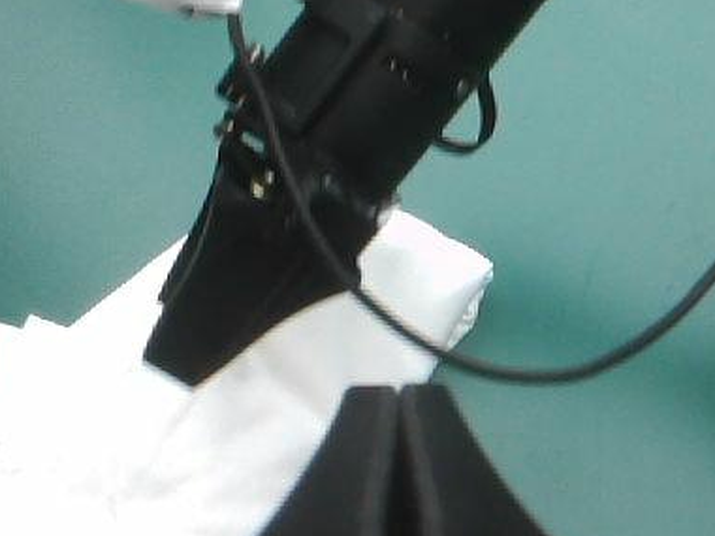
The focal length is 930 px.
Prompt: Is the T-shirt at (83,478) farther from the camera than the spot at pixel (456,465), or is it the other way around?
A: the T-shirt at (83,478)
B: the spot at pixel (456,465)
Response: A

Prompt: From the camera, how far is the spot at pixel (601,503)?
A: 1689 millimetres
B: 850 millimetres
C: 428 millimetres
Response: C

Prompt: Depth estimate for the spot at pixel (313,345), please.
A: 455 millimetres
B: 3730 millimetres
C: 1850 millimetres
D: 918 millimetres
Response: A

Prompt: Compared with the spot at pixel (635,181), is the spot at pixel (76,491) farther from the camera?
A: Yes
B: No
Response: B

